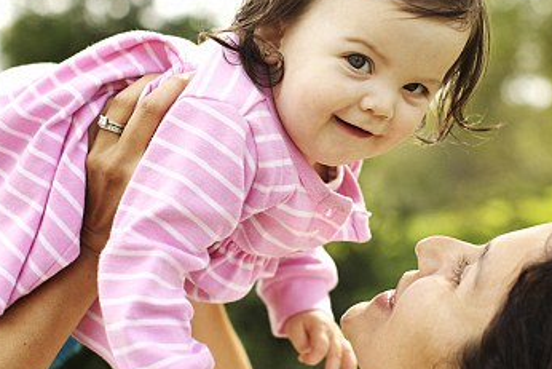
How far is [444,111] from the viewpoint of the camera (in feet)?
7.31

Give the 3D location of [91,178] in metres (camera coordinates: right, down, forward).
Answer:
(-0.34, -0.01, 1.97)

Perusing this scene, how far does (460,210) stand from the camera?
391 inches

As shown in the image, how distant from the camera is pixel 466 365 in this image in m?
1.81

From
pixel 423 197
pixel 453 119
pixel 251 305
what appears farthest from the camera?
pixel 423 197

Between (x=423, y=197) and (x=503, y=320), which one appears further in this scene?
(x=423, y=197)

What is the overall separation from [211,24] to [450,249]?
246cm

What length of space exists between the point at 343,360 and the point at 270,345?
168cm

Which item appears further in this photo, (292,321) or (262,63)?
(292,321)

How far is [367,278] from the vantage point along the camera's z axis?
14.0 feet

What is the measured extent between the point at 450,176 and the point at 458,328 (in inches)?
652

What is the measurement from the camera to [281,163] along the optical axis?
186 cm

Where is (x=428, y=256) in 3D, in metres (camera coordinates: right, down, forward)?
(0.29, 0.14, 1.99)

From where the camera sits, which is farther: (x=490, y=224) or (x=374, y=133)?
(x=490, y=224)

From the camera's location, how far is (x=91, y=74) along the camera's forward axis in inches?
79.9

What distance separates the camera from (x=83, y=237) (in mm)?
1963

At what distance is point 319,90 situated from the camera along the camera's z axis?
1.82m

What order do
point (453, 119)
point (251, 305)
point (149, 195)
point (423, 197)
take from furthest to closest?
point (423, 197)
point (251, 305)
point (453, 119)
point (149, 195)

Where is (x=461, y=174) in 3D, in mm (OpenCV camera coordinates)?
(3464, -177, 19674)

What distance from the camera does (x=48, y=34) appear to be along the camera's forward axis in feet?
14.1

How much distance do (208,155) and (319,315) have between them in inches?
26.2

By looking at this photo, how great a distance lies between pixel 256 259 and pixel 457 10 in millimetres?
614

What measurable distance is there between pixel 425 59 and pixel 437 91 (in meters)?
0.13
